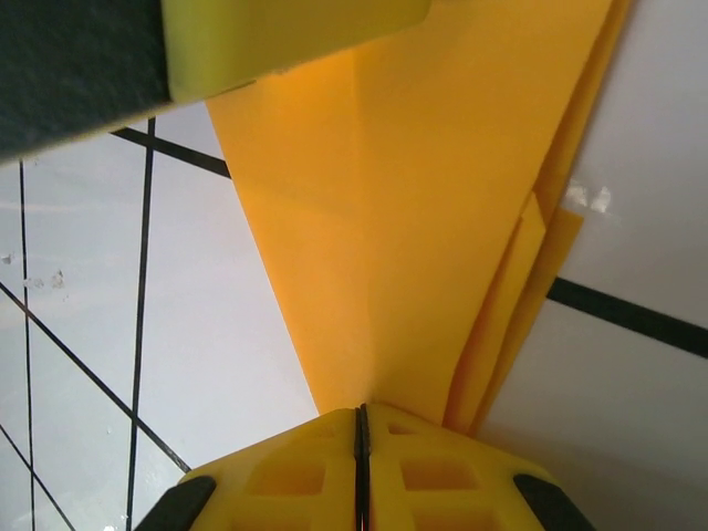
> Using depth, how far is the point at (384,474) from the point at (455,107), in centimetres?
About 5.8 cm
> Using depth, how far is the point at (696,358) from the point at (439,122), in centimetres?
About 5.2 cm
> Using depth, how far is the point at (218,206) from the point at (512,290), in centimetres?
About 7.8 cm
